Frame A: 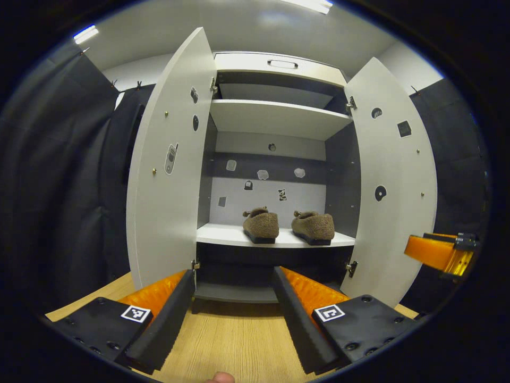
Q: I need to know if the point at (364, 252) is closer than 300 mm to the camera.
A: no
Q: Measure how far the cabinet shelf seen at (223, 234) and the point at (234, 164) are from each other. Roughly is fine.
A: approx. 352 mm
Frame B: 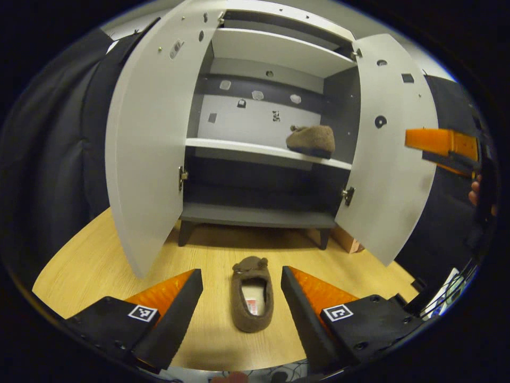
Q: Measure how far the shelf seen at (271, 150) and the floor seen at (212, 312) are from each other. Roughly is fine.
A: approx. 452 mm
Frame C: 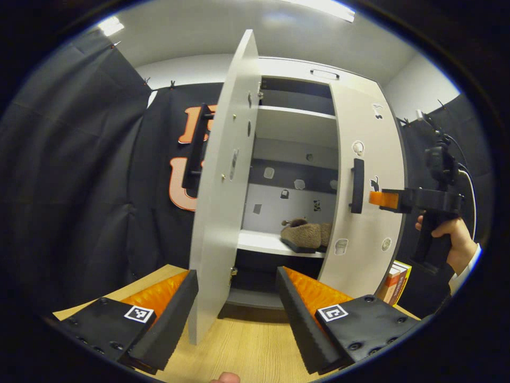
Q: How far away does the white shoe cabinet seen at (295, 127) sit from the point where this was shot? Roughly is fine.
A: approx. 602 mm
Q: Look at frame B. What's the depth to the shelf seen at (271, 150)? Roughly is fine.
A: approx. 420 mm
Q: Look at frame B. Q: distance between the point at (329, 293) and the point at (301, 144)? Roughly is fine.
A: approx. 421 mm
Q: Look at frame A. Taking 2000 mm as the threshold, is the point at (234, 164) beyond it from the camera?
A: no
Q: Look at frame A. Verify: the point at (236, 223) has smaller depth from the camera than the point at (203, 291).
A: no
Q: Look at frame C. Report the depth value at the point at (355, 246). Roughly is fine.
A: approx. 397 mm
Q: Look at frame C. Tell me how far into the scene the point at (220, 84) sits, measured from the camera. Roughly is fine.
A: approx. 1067 mm
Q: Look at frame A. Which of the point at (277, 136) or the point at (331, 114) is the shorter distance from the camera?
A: the point at (331, 114)
